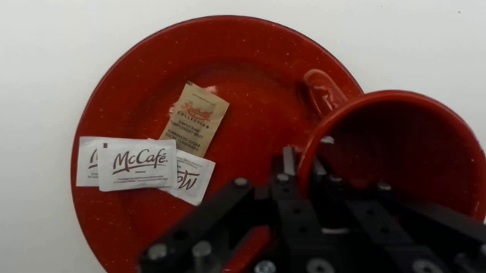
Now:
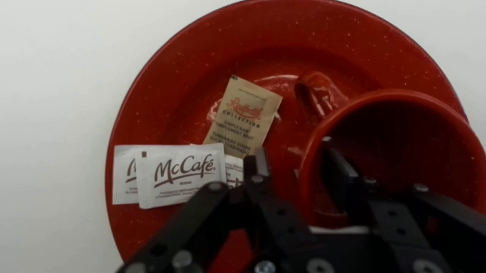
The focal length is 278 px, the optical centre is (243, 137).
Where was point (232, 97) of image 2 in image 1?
[186, 100]
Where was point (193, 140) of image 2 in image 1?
[151, 135]
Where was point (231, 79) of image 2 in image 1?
[186, 85]
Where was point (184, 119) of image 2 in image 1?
[143, 116]
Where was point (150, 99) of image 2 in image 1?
[113, 98]
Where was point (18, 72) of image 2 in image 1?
out of view
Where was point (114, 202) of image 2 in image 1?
[77, 184]
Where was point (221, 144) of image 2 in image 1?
[174, 140]
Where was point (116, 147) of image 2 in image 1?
[81, 138]
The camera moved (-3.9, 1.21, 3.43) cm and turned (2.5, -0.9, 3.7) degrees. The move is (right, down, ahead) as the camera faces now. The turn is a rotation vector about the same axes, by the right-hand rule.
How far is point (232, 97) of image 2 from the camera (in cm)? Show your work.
Match in image 1: (186, 100)
Lens distortion: small
With the camera's turn undone = (186, 100) rotated by (-2.5, 0.9, -3.7) degrees = (189, 116)
Shift in x = 189 - 232 = -43 px
Pixels from centre = 189 - 243 = -54 px
Depth = (focal length × move right - pixels from centre × move ahead) / shift = (278 × (-3.9) - (-54) × 3.43) / (-43) = (-1084.2 - (-185.22)) / (-43) = -898.98 / (-43) = 20.9 cm
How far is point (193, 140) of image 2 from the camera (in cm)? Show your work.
Match in image 1: (151, 135)
Lens distortion: small
With the camera's turn undone = (151, 135) rotated by (-2.5, 0.9, -3.7) degrees = (156, 153)
Shift in x = 156 - 193 = -37 px
Pixels from centre = 156 - 243 = -87 px
Depth = (focal length × move right - pixels from centre × move ahead) / shift = (278 × (-3.9) - (-87) × 3.43) / (-37) = (-1084.2 - (-298.41)) / (-37) = -785.79 / (-37) = 21.2 cm
